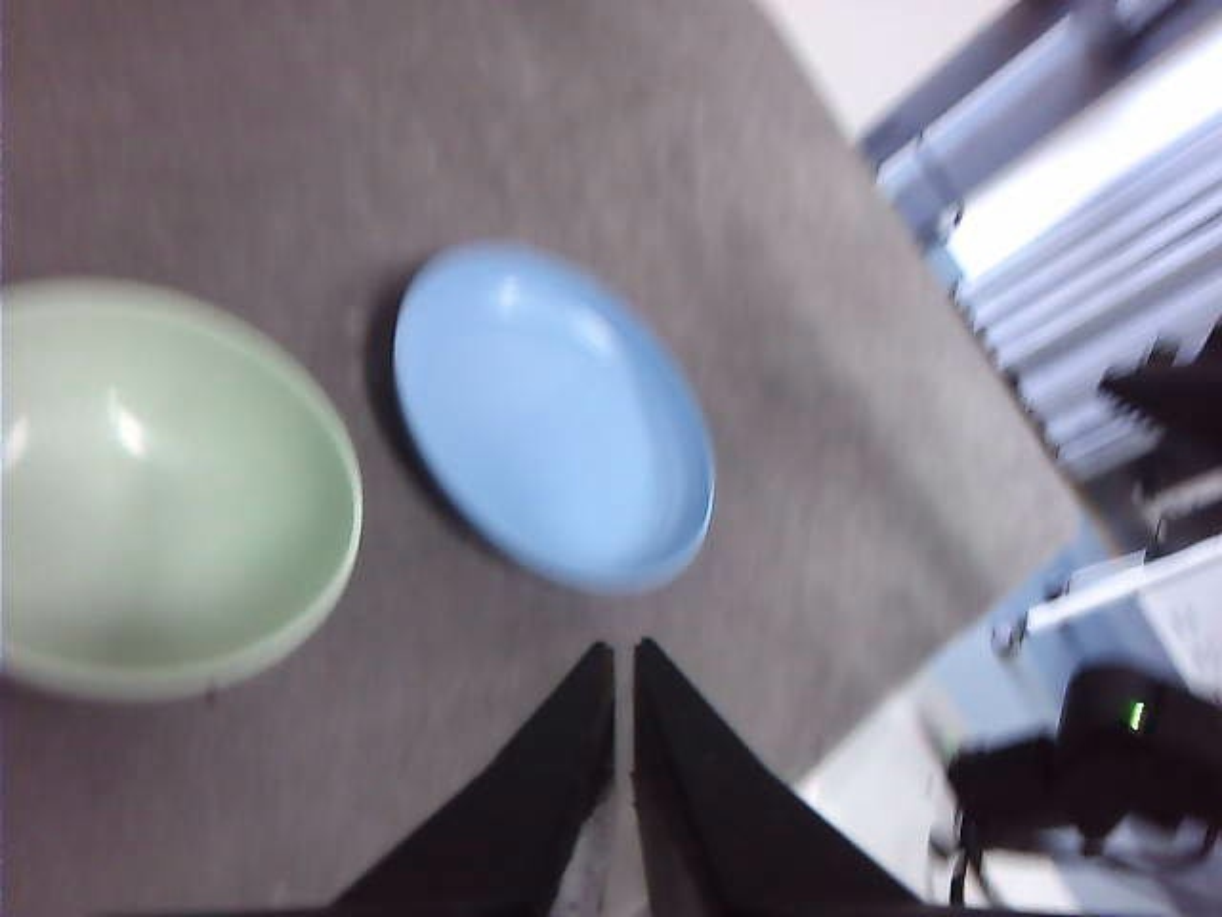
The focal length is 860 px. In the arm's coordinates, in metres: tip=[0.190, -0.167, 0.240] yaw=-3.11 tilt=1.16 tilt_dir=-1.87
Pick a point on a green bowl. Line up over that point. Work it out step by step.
Green bowl: pixel (163, 488)
Going straight down, the gripper lands: below the image
Offset right in the image ≈ -0.055 m
Offset up in the image ≈ 0.139 m
Image right, in the arm's axes = (cos(yaw), sin(yaw)) = (cos(-3.11), sin(-3.11)) = (-1.000, -0.032)
Image up, in the arm's axes = (-sin(yaw), cos(yaw)) = (0.032, -1.000)
Move = offset right * image right + offset up * image up = -0.055 * (-1.000, -0.032) + 0.139 * (0.032, -1.000) = (0.059, -0.137) m
Goal = tip + move = (0.190, -0.167) + (0.059, -0.137) = (0.249, -0.304) m
Distance to move = sqrt(0.059^2 + (-0.137)^2) = 0.149 m
Lined up already (within 0.02 m)? 0.149 >= 0.02, so no
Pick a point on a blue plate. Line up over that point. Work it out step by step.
Blue plate: pixel (550, 409)
Going straight down, the gripper lands: below the image
Offset right in the image ≈ 0.103 m
Offset up in the image ≈ 0.266 m
Image right, in the arm's axes = (cos(yaw), sin(yaw)) = (cos(-3.11), sin(-3.11)) = (-1.000, -0.032)
Image up, in the arm's axes = (-sin(yaw), cos(yaw)) = (0.032, -1.000)
Move = offset right * image right + offset up * image up = 0.103 * (-1.000, -0.032) + 0.266 * (0.032, -1.000) = (-0.094, -0.269) m
Goal = tip + move = (0.190, -0.167) + (-0.094, -0.269) = (0.096, -0.436) m
Distance to move = sqrt((-0.094)^2 + (-0.269)^2) = 0.285 m
Lined up already (within 0.02 m)? 0.285 >= 0.02, so no
